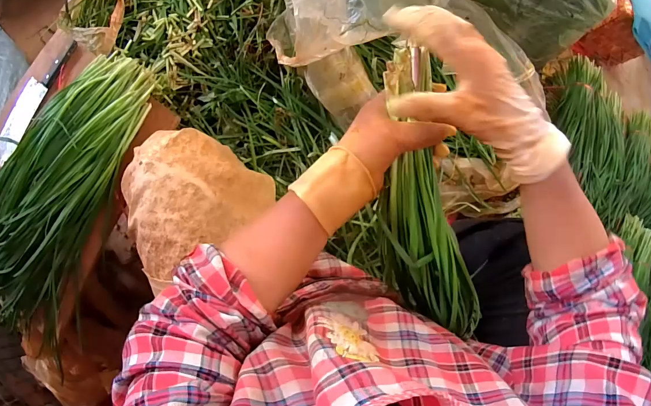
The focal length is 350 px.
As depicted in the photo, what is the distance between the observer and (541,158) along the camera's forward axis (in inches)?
8.82

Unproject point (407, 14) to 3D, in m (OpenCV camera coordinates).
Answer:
(0.066, -0.156, 0.258)

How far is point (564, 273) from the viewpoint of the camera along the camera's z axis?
0.239 m

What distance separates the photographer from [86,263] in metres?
0.454

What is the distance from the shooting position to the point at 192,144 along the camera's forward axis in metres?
0.405

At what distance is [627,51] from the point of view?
87.0 centimetres

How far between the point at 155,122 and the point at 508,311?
0.577 m

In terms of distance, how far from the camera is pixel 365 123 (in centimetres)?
29.1

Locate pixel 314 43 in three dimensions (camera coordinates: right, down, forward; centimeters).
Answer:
(-2.1, -24.8, 51.2)

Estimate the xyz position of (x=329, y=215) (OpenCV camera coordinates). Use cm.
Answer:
(0.3, 1.0, 29.5)

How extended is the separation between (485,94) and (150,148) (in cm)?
35.3

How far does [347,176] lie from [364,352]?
140 millimetres

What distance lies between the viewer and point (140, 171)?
1.209ft

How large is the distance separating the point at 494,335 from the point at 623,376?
0.269m

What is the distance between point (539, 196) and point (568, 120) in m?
0.699

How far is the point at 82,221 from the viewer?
1.441 feet

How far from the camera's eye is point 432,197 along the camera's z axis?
12.54 inches

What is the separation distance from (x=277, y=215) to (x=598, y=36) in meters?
1.305
